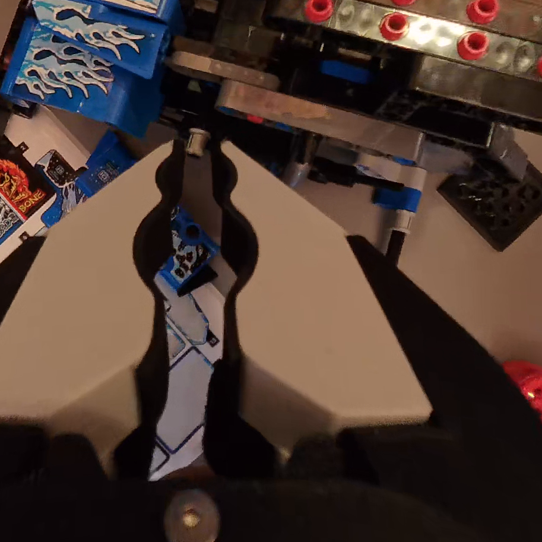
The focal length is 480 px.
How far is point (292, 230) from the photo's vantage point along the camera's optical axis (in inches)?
3.88

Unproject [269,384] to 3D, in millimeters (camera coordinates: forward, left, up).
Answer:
(73, 1, -16)

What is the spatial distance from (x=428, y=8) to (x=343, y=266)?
5.8 cm

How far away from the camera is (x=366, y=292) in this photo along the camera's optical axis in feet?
0.287

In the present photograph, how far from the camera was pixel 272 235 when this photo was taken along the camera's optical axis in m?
0.096

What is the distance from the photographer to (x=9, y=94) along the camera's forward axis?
12.1 centimetres

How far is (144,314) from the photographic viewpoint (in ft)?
0.254

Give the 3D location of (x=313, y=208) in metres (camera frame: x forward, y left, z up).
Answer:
(0.105, -0.009, 0.014)

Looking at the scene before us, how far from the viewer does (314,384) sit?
73 millimetres

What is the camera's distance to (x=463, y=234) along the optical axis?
194 millimetres

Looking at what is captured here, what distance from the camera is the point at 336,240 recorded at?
0.320 feet

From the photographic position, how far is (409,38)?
9.9 centimetres

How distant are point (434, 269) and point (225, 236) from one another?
0.110m

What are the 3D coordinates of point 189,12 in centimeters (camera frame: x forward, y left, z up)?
(12.7, 2.3, 7.5)
